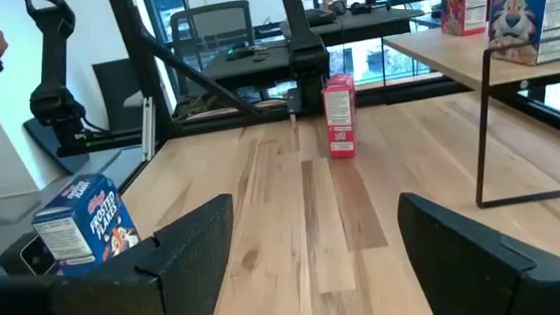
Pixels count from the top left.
Measure how much further back the spot at 517,116 is relative to the spot at 477,193.
[a] 7.6 in
[b] 22.6 in
[c] 4.4 in
[d] 13.1 in
a

Compared with the spot at 464,250, is the spot at 443,144 closer to the camera?
[a] No
[b] Yes
a

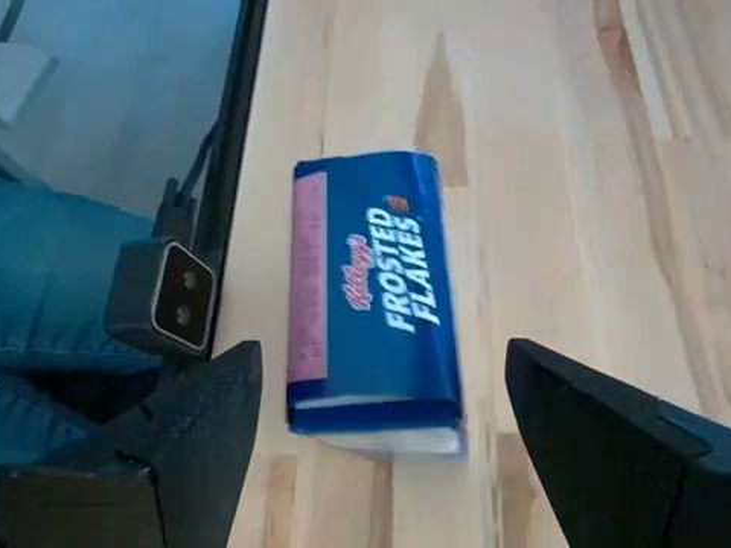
Measure how much further back the spot at 262,66 is relative to the spot at 730,119.
[a] 22.5 in
[b] 11.4 in
[c] 5.8 in
[d] 2.9 in
d

Compared with the spot at 730,40, is the spot at 504,471 closer to the camera?
[a] No
[b] Yes
b

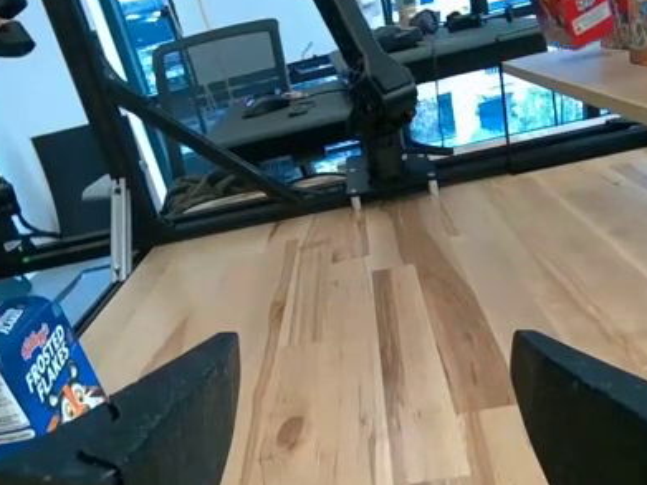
Compared with the spot at 144,345, is the spot at 326,421 closer to the camera?
[a] No
[b] Yes
b

